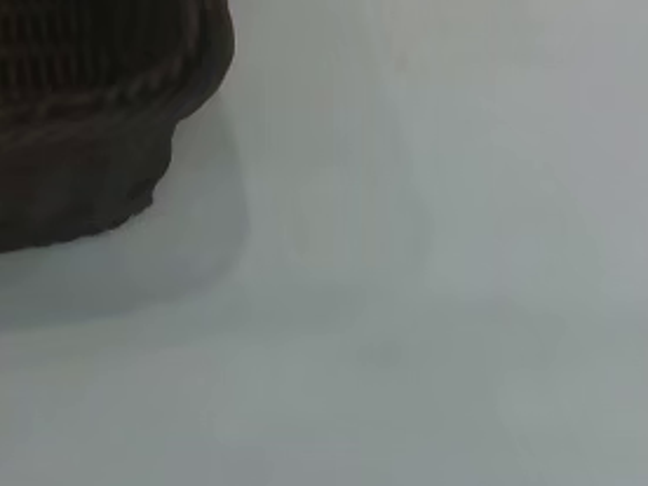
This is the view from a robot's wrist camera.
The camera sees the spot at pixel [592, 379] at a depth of 50 cm.
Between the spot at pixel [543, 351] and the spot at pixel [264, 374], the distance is 10 cm.
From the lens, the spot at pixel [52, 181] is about 46 cm away.
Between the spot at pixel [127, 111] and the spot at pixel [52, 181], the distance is 5 cm.
